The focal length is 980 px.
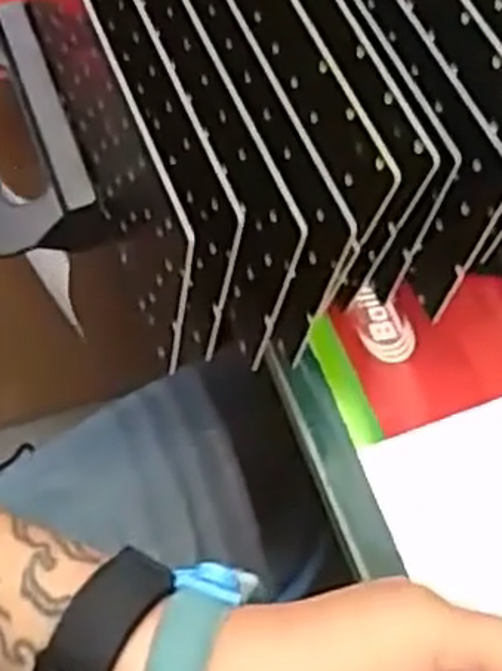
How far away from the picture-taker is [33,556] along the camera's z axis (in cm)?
33.5

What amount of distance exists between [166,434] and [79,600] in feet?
0.86

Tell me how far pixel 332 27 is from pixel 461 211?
0.08 metres

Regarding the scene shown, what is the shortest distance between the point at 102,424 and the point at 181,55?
296 mm

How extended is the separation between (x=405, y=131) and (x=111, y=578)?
0.18 m

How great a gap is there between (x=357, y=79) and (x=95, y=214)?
0.14 m

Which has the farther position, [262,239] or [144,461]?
[144,461]

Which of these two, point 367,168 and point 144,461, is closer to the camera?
point 367,168

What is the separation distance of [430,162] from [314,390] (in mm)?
119

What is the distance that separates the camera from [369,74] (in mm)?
347

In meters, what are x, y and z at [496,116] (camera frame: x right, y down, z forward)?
(0.087, -0.078, 0.343)

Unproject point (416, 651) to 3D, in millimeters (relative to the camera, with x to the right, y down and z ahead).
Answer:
(49, 93, 303)

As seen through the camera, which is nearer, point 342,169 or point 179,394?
point 342,169

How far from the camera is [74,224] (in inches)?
16.85

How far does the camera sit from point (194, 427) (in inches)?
22.83

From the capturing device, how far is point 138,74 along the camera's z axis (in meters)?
0.36

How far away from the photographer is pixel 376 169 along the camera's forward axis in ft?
1.09

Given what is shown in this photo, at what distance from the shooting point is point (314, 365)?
0.41 meters

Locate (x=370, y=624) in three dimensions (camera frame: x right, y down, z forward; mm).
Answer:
(36, 87, 308)

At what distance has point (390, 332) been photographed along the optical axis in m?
0.43

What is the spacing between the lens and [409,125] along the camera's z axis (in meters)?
0.34
